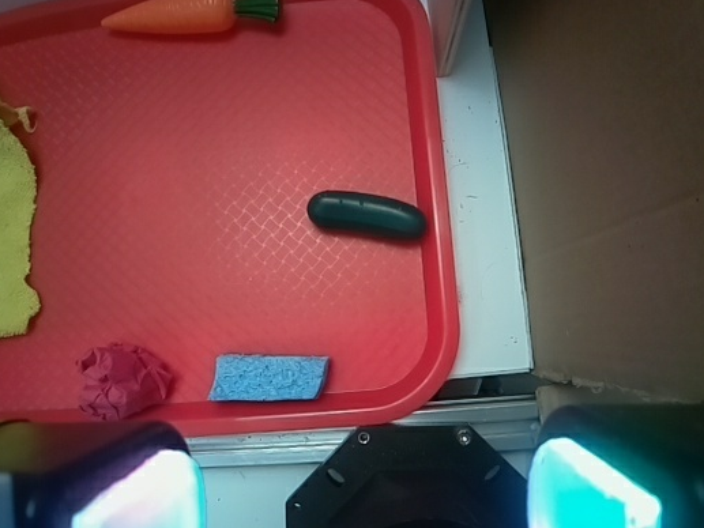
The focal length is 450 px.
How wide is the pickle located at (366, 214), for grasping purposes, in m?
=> That'd be about 0.027 m.
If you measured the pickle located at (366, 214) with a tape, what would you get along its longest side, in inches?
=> I'd put the pickle located at (366, 214) at 2.9 in.
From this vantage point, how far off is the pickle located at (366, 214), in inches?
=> It's roughly 10.8 in from the lens.
